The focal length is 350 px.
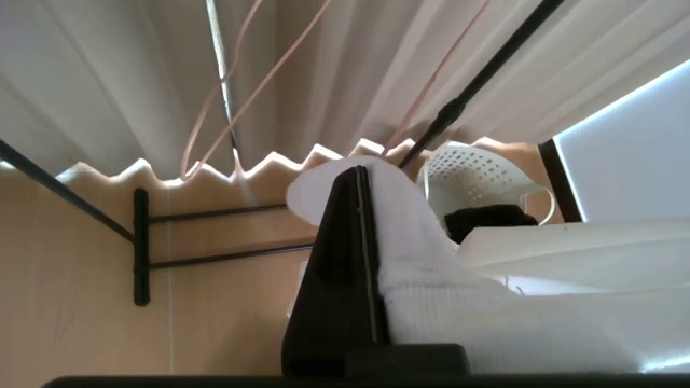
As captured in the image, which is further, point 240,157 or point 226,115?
point 240,157

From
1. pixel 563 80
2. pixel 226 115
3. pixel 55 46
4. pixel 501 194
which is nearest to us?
pixel 55 46

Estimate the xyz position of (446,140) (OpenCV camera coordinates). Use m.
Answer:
(0.439, -0.216, 1.482)

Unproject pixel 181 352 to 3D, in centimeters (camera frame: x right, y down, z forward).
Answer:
(-50.9, 51.3, 111.9)

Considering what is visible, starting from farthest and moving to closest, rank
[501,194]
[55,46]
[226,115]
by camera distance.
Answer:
[501,194], [226,115], [55,46]

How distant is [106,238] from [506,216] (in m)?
1.317

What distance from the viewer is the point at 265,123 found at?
43.85 inches

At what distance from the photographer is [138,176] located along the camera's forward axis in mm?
1275

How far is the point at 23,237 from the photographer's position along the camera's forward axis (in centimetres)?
114.2

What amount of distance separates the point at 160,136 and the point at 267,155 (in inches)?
17.58

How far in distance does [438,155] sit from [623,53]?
610mm

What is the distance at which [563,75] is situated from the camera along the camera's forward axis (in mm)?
1123

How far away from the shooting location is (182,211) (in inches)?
49.88

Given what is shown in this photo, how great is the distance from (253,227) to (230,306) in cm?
28.3

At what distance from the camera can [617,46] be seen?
101.3cm

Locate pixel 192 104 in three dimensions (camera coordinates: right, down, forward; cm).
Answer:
(-39.2, -23.2, 92.9)

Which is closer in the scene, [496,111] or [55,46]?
[55,46]

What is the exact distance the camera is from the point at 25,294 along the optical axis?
1089 millimetres

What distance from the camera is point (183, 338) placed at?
1133mm

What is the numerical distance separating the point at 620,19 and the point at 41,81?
4.488ft

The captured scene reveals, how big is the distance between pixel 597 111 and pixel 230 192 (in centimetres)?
148.5

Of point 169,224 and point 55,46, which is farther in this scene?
point 169,224

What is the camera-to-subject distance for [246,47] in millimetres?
785
